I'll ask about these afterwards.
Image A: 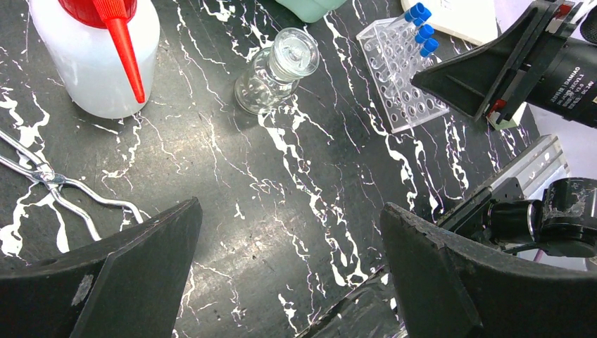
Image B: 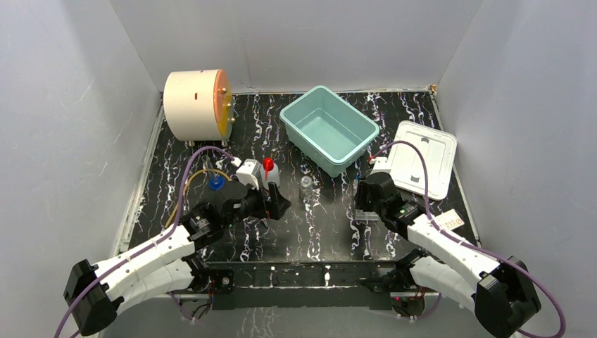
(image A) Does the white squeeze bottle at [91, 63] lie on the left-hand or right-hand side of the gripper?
left
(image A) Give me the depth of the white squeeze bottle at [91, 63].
about 6.2in
